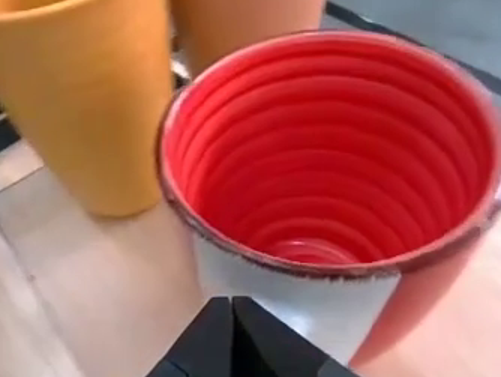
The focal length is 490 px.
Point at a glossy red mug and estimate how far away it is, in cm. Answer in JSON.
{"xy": [335, 165], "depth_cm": 16.4}
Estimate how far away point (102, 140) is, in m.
0.200
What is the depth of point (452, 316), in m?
0.205
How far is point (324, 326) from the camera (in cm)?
12.7
